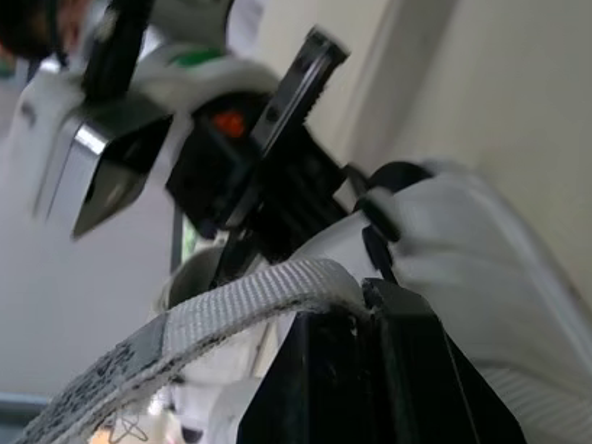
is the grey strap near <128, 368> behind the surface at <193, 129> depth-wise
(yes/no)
No
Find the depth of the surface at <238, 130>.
Around 188 mm
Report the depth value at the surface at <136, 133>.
Around 163 mm
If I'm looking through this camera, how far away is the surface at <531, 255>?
Around 136 mm
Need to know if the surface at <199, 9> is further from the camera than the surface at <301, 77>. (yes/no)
Yes
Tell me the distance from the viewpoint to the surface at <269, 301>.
Around 79 mm
